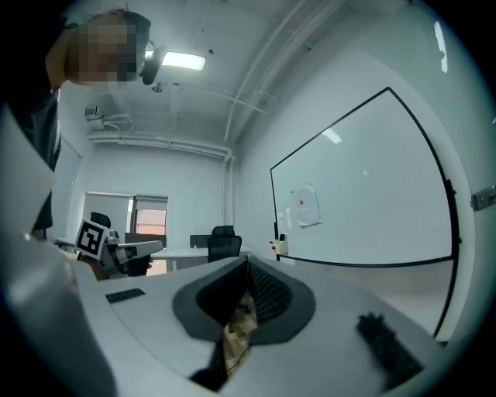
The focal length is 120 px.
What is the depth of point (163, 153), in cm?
223.2
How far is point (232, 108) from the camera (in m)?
2.033
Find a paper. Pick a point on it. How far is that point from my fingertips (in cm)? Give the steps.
Where the fingertips would meet: at (241, 252), depth: about 10.7 cm
Paper: at (308, 205), depth: about 80.1 cm
Ahead = object depth - fingertip depth = 80.1 - 10.7 = 69.4 cm
Right of the fingertips: about 44.3 cm
Down from the fingertips: about 0.8 cm
Distance = sqrt(ahead^2 + right^2 + down^2) = sqrt(69.4^2 + 44.3^2 + 0.8^2) = 82.3 cm
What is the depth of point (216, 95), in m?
1.928
